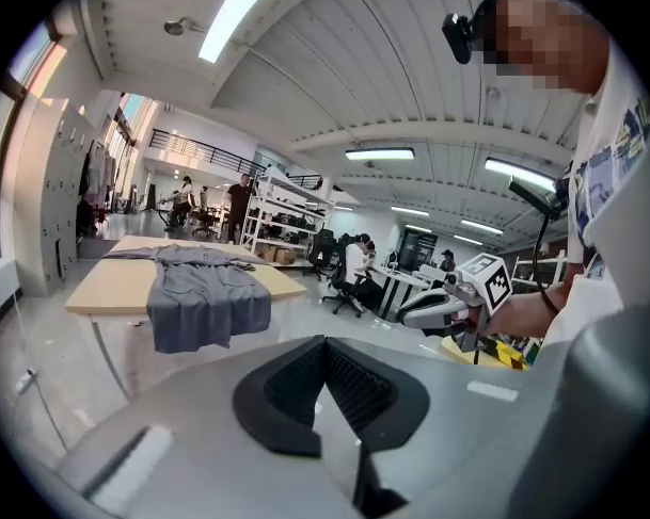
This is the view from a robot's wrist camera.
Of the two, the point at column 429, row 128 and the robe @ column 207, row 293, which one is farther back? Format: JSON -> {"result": "point at column 429, row 128"}
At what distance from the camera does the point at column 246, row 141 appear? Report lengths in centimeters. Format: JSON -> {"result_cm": 671.2}
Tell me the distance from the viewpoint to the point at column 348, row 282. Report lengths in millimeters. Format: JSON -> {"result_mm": 2194}
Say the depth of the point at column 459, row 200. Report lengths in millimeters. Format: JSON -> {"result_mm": 3340}
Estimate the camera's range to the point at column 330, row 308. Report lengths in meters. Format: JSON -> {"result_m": 2.405}
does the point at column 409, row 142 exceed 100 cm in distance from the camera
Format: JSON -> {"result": true}
